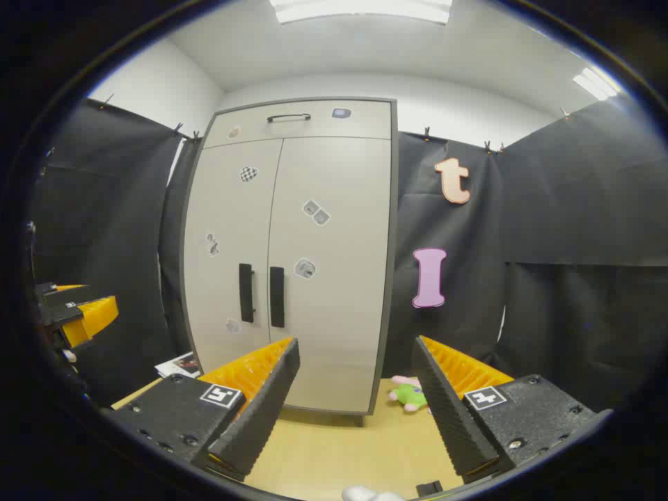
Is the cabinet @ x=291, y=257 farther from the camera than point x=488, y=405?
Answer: yes
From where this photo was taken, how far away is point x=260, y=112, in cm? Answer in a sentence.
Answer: Point x=260, y=112 sits 49.8cm from the camera.
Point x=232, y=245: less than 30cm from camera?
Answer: no
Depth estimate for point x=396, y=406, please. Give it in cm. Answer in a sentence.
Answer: The depth of point x=396, y=406 is 55.6cm.
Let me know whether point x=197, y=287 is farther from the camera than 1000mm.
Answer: no
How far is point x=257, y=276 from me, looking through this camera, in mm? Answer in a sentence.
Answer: Point x=257, y=276 lies at roughly 478mm from the camera.
